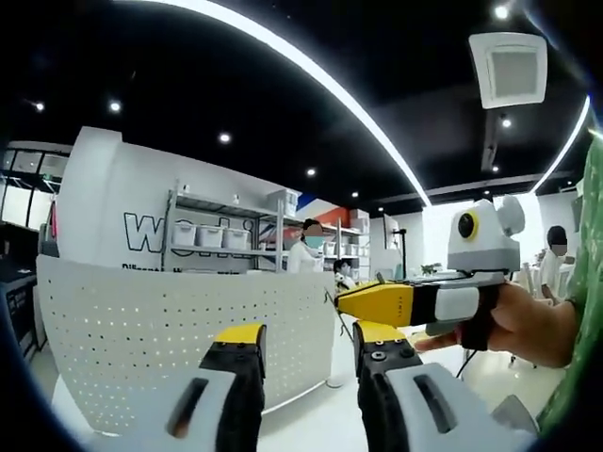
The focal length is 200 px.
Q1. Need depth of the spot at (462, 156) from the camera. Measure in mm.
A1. 2738 millimetres.

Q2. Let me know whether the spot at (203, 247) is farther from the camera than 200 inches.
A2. No.

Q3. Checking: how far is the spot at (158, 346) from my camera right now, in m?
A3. 0.219 metres.

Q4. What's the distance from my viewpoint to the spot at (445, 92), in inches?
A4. 59.0 inches.

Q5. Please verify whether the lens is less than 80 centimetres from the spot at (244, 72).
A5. No.

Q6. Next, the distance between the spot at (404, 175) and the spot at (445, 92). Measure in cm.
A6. 252.3 centimetres.

